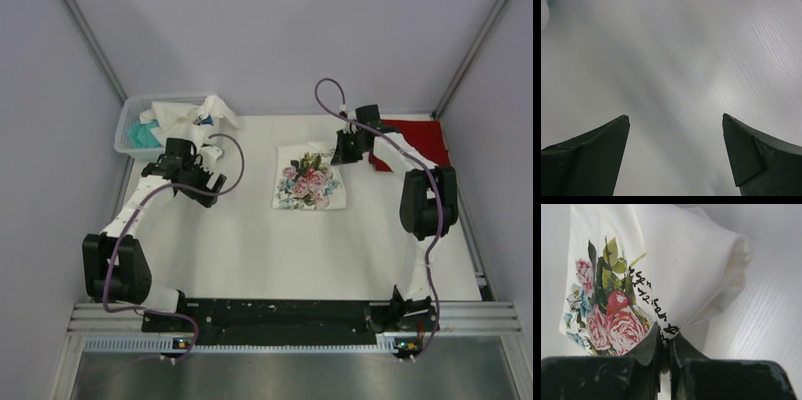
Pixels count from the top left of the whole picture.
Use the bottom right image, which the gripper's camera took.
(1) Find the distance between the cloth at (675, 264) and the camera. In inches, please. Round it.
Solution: Roughly 4 in from the viewpoint.
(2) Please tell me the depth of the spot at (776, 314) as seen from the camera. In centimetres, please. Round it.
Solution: About 17 cm.
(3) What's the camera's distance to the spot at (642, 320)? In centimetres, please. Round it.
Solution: Somewhere near 17 cm.
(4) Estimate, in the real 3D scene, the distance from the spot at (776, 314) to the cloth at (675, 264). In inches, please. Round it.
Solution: About 5 in apart.
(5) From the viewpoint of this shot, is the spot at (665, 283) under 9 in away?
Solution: yes
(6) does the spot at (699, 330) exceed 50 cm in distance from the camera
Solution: no
